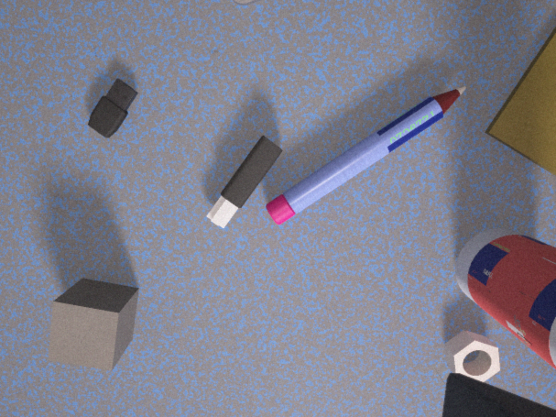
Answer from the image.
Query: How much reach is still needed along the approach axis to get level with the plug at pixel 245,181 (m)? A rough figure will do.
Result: approximately 0.14 meters
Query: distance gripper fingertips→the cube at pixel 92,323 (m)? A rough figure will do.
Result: approximately 0.15 meters
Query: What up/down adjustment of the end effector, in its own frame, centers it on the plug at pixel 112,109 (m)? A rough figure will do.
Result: up 0.07 meters
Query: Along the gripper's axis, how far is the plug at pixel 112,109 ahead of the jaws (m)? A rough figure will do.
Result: approximately 0.15 meters
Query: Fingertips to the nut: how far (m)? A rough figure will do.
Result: approximately 0.22 meters
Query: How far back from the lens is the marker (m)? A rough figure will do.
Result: approximately 0.21 meters
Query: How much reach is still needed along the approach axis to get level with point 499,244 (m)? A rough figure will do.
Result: approximately 0.13 meters
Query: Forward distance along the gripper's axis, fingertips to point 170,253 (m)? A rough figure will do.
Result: approximately 0.15 meters
